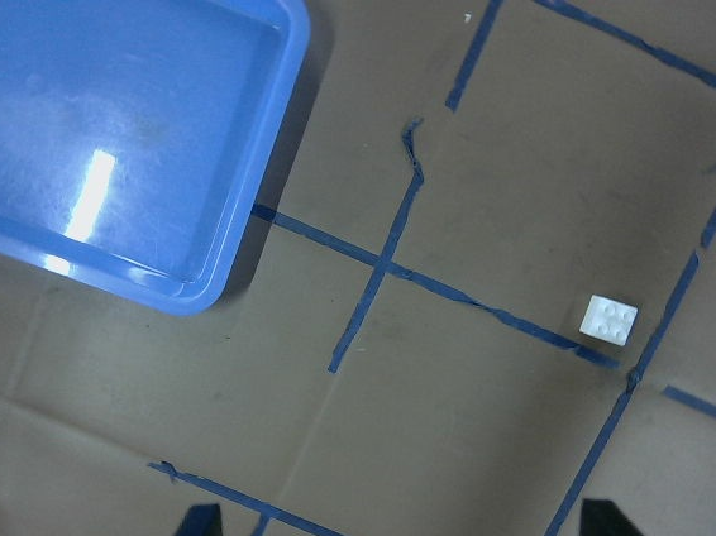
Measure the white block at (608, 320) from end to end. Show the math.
Actual span: about 3.6 cm
Edges: (586, 313), (630, 327)
Span in pixels = sqrt((630 - 586)^2 + (327 - 313)^2) = 46 px
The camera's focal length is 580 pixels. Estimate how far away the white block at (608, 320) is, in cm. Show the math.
Distance = focal length * actual span / span in pixels = 580 * 3.6 / 46 = 45.4 cm
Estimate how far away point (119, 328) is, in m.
0.49
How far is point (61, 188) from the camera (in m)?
0.48
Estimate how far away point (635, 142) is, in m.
0.47
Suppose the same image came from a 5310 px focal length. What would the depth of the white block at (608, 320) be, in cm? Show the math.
Distance = focal length * actual span / span in pixels = 5310 * 3.6 / 46 = 415.6 cm
